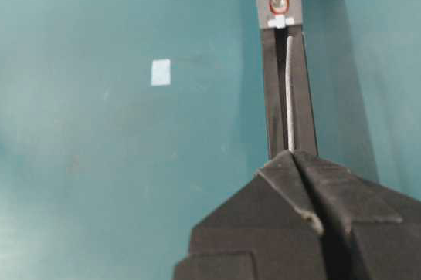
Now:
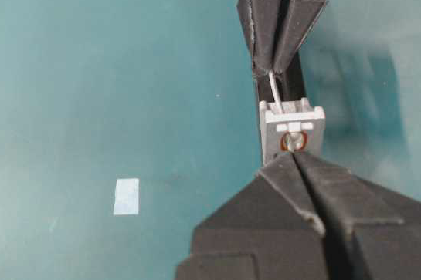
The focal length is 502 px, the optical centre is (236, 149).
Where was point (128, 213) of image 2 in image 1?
[162, 83]
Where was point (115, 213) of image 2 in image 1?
[152, 83]
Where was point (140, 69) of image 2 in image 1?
out of view
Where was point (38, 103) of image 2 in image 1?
[90, 9]
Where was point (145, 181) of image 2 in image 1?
[175, 61]
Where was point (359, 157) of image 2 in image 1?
[347, 35]
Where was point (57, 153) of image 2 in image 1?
[106, 44]
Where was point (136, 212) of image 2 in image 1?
[169, 83]
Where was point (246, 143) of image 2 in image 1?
[255, 29]
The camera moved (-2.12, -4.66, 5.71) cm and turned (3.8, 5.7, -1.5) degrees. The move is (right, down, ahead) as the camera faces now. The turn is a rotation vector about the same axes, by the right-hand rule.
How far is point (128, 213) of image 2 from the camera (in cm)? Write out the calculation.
Match in image 1: (162, 83)
Lens distortion: small
Without the rotation = (162, 83) rotated by (-3.8, -5.7, 1.5) degrees = (112, 113)
Parallax in y = 113 − 213 = -100 px
Pixels from centre = 113 − 149 = -36 px
Depth = (focal length × move down − pixels from centre × move ahead) / parallax = (502 × (-4.66) − (-36) × 5.71) / (-100) = (-2339.32 − (-205.56)) / (-100) = -2133.76 / (-100) = 21.3 cm
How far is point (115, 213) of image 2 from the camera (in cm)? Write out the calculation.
Match in image 1: (152, 83)
Lens distortion: small
Without the rotation = (152, 83) rotated by (-3.8, -5.7, 1.5) degrees = (102, 113)
Parallax in y = 113 − 213 = -100 px
Pixels from centre = 113 − 149 = -36 px
Depth = (focal length × move down − pixels from centre × move ahead) / parallax = (502 × (-4.66) − (-36) × 5.71) / (-100) = (-2339.32 − (-205.56)) / (-100) = -2133.76 / (-100) = 21.3 cm
